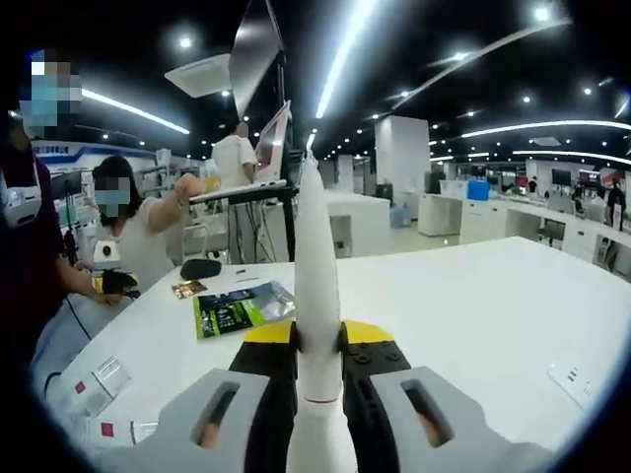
distance camera the point at 209,342
I need it in feet.
0.7 ft.
Which has the lower depth value, the point at 390,310 or the point at 432,183?
The point at 390,310.
Depth to the point at 329,93, please. I need it in feet.
10.1 ft.
From where this photo was taken, how far away is the point at 467,91 in feet?
7.8 ft.
